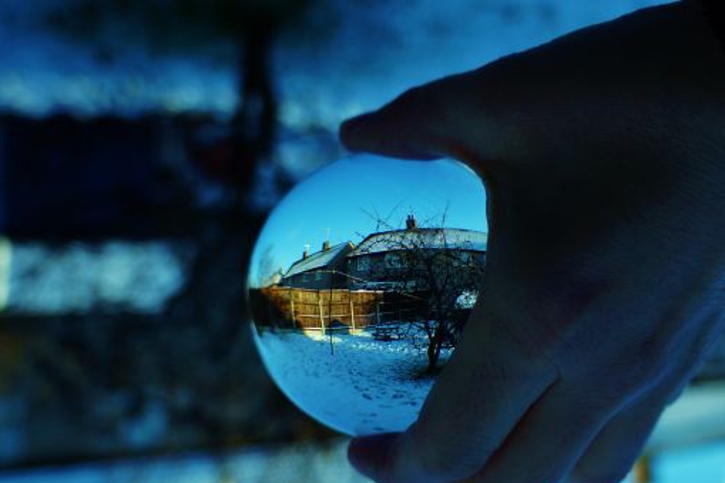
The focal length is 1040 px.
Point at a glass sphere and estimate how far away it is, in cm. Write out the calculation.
Pixel: (368, 285)
Opposite edges: (314, 416), (419, 163)
Span in pixels = √((419 − 314)² + (416 − 163)²) = 274 px
Physical span ≈ 7.9 cm
Depth = focal length × physical span / span in pixels = 1040 × 7.9 / 274 = 30.0 cm
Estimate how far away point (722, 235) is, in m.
0.251
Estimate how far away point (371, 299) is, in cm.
29.1
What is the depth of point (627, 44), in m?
0.258
